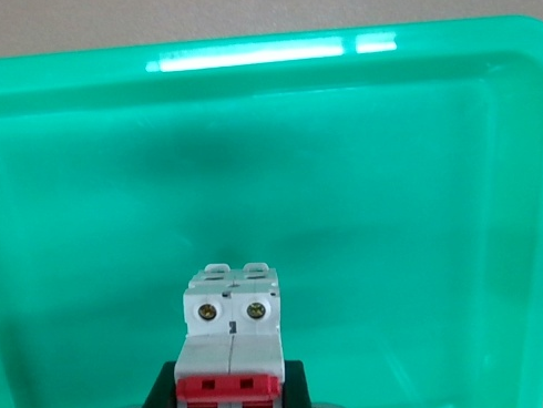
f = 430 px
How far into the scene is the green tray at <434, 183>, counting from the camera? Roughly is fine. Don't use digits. Nine inches
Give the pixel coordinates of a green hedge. Not visible
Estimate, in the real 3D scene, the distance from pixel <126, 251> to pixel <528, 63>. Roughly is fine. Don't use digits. Nine inches
